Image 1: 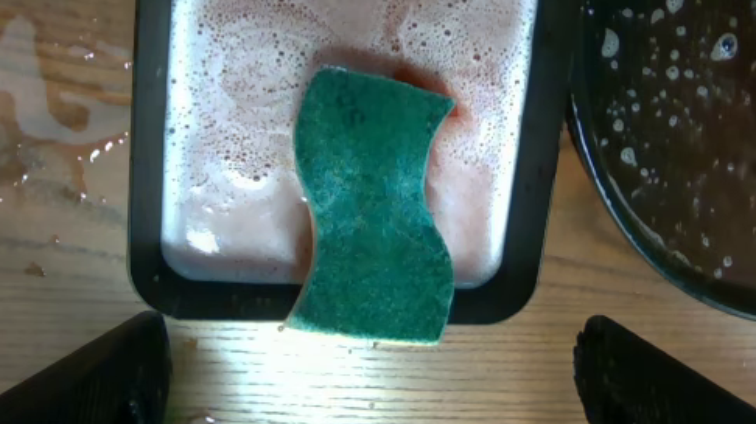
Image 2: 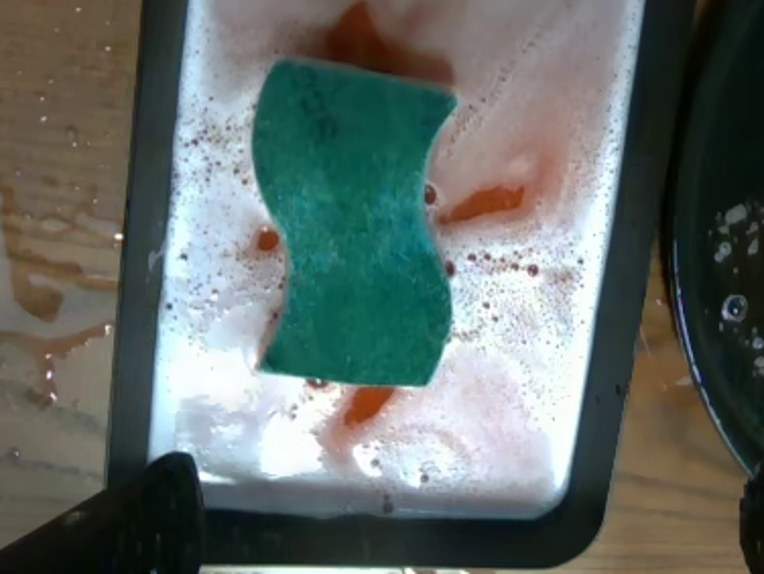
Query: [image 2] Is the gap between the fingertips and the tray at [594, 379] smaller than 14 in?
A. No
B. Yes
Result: B
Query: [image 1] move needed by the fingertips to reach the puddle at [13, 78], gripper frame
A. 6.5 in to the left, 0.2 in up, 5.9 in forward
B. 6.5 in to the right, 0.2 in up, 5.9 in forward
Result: A
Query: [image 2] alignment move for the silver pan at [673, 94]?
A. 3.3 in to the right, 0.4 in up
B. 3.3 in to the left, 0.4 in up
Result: A
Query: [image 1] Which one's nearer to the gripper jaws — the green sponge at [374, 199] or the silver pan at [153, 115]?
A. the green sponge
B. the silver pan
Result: A
